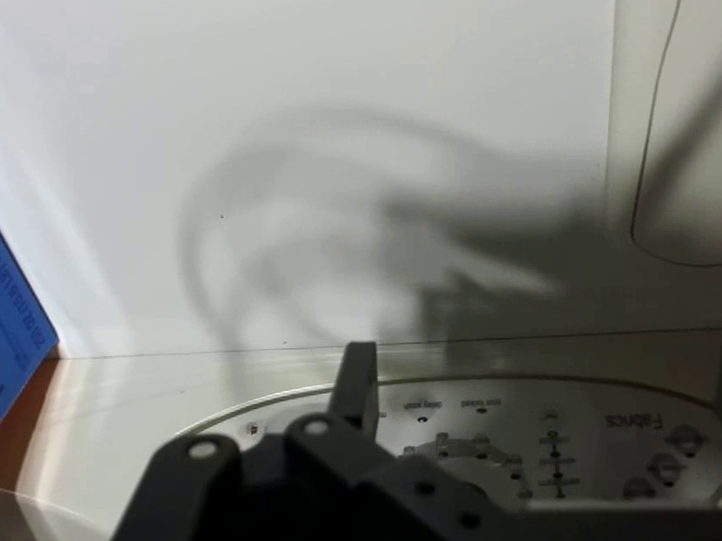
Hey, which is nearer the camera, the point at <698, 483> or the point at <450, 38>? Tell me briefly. The nearer one is the point at <450, 38>.
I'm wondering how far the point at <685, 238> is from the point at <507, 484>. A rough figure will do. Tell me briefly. My estimate is 7 inches.
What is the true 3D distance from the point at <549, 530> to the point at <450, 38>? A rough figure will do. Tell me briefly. It comes to 11 inches.
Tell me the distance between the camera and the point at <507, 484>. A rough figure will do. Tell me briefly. 14 inches.
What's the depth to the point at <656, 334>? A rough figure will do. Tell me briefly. Looks like 16 inches.
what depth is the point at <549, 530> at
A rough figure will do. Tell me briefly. It's about 3 inches away.
